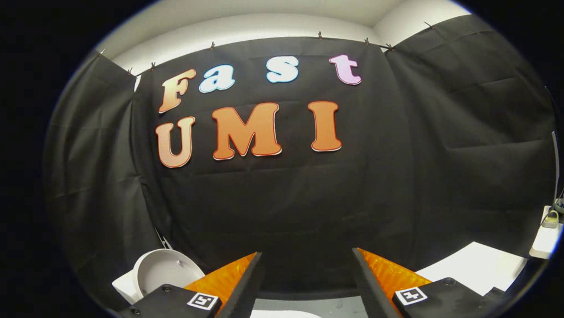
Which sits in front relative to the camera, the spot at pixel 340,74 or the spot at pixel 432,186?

The spot at pixel 432,186

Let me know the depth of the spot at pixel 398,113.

95.2 cm

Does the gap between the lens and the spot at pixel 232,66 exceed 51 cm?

Yes

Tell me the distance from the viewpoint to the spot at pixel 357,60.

111.0 cm

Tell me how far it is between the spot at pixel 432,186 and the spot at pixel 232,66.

158.0 cm

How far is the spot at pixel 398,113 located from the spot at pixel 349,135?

38.5 cm

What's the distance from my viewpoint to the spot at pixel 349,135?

99.5 cm

